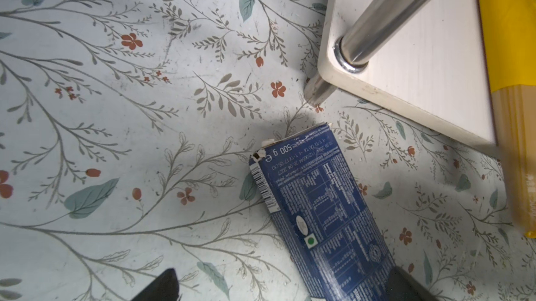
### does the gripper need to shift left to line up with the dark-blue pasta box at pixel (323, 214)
No.

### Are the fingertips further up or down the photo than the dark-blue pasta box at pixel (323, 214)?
Down.

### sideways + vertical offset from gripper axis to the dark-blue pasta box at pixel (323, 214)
Right by 33 mm / down by 21 mm.

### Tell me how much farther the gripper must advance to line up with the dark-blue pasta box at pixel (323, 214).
66 mm.

